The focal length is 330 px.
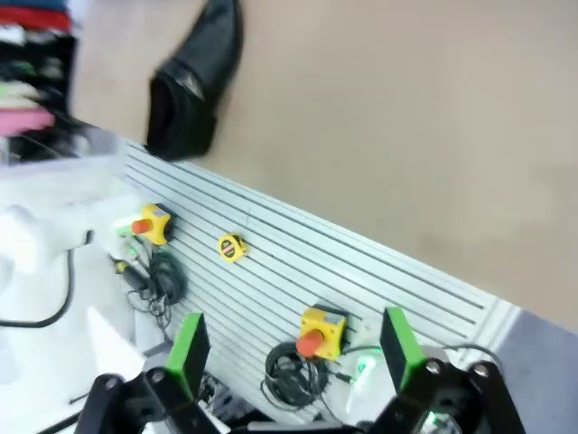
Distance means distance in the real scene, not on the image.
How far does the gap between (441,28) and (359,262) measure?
39.1 cm

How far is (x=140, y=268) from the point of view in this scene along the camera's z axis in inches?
35.86

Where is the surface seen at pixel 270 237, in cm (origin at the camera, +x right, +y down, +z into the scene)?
(-3.4, 2.9, 64.7)

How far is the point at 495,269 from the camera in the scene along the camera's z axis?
0.317 m

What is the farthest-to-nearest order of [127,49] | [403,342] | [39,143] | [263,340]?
[39,143]
[263,340]
[127,49]
[403,342]

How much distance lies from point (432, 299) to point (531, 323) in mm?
979

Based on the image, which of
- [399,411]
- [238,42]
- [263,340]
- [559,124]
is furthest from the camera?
[263,340]

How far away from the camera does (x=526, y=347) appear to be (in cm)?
105.0

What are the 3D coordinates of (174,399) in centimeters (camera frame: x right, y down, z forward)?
(-3.5, 5.5, 8.8)

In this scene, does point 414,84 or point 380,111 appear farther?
point 380,111

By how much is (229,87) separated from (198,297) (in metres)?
0.552

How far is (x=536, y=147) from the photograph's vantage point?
0.268 meters

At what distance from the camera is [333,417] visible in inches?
24.88

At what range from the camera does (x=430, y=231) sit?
1.157ft

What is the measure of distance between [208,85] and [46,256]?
1.727ft

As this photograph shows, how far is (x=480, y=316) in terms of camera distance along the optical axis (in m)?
0.453

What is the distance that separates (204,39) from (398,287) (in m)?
0.495

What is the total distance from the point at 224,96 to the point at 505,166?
393 mm

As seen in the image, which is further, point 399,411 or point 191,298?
point 191,298

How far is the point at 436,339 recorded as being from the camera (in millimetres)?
498

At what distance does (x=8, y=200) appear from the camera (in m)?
1.301

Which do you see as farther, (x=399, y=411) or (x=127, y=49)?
(x=127, y=49)

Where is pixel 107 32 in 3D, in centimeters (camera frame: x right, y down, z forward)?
(-43.3, -45.7, 60.5)
